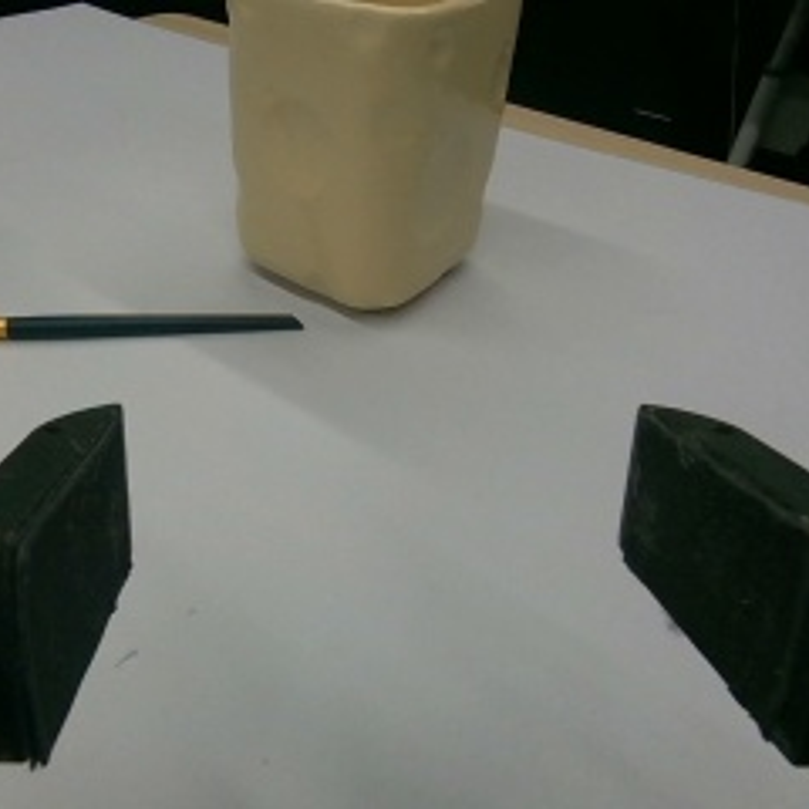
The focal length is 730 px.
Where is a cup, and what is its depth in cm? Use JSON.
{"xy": [365, 75], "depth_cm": 22.4}
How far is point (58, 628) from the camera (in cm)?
7.2
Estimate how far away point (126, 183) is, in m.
0.371
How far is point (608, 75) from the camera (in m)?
1.869
